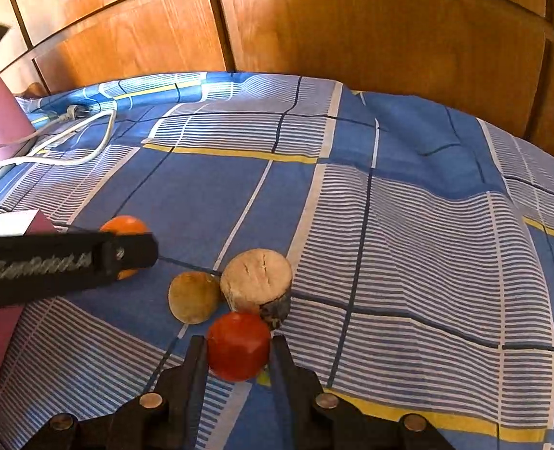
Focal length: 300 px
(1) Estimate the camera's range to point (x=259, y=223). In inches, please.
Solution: That's 7.3 in.
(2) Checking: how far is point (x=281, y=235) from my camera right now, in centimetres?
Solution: Maybe 17.7 cm.
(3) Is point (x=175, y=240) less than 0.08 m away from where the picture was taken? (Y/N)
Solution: N
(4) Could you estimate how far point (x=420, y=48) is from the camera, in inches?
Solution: Roughly 10.1 in from the viewpoint.
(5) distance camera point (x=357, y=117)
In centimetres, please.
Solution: Roughly 23.4 cm from the viewpoint.
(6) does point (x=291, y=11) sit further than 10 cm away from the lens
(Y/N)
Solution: Y
